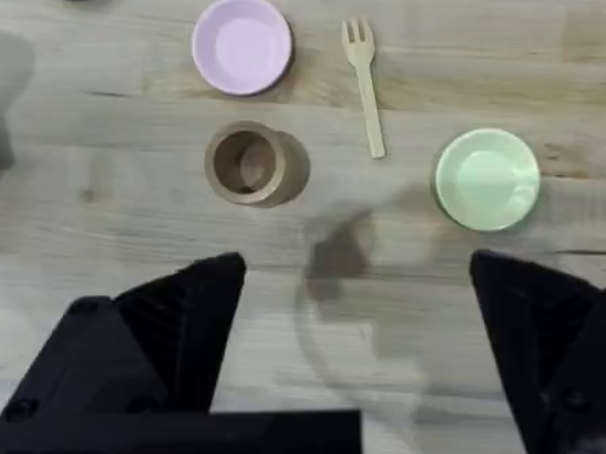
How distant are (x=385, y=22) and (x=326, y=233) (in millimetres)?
176

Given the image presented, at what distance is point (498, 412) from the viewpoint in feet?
1.254

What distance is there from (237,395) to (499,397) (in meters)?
0.210

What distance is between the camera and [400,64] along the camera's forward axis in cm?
39.5

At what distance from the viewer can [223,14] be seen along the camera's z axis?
0.404m

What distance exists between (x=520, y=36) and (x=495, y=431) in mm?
315

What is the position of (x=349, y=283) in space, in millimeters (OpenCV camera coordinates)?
(38, 46, 399)

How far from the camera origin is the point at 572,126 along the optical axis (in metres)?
0.376

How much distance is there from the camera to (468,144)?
0.379 metres

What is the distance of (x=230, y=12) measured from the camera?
1.328 ft

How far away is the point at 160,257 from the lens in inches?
16.58

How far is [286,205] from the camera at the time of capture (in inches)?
16.02

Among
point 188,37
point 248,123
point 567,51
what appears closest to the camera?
point 248,123

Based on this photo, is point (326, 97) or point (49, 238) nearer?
point (326, 97)

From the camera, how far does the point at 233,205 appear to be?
0.413 metres

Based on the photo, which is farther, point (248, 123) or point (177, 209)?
point (177, 209)

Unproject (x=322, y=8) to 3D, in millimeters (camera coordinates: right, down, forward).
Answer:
(16, -176, 404)

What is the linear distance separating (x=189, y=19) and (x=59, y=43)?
0.110m

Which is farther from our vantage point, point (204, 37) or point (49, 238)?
point (49, 238)

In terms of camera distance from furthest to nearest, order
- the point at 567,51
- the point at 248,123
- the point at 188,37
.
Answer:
the point at 188,37, the point at 567,51, the point at 248,123

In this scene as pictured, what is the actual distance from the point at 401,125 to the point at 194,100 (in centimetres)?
16.9

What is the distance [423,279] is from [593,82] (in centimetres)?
20.5

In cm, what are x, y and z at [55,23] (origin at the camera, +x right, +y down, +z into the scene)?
(-20.2, -16.8, 43.4)
